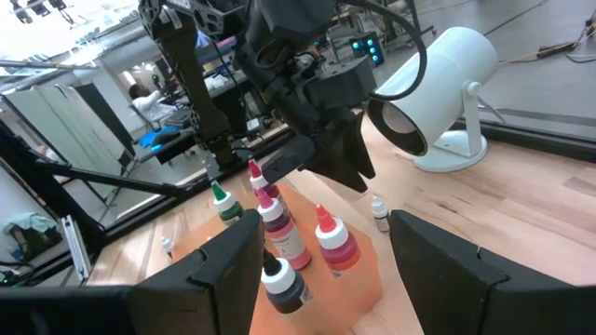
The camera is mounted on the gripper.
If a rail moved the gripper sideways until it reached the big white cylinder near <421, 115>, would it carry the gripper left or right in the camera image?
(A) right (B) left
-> A
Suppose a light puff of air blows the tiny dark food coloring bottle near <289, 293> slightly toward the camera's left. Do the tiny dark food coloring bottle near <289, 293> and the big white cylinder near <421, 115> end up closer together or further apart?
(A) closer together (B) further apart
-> B
